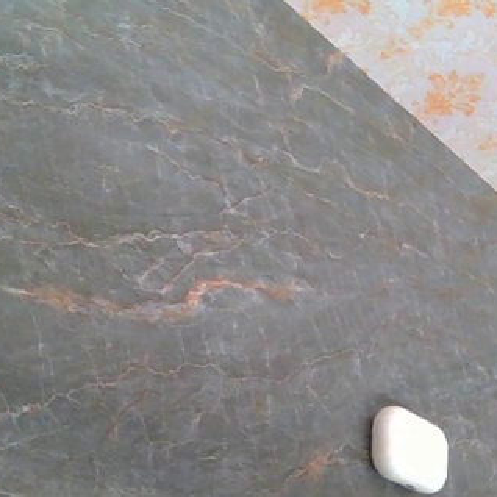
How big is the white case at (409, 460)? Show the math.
Physical size ~ 4.5 cm
Opposite edges: (409, 411), (409, 488)
Size in the image = 488 - 411 = 77 px
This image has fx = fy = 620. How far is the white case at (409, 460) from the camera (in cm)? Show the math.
Distance from the camera = focal length * physical size / size in the image = 620 * 4.5 / 77 = 36.2 cm
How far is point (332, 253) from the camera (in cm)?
40.1
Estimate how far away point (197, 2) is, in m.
0.388
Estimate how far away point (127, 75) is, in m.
0.329
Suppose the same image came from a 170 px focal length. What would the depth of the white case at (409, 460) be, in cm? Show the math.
Distance from the camera = focal length * physical size / size in the image = 170 * 4.5 / 77 = 9.9 cm
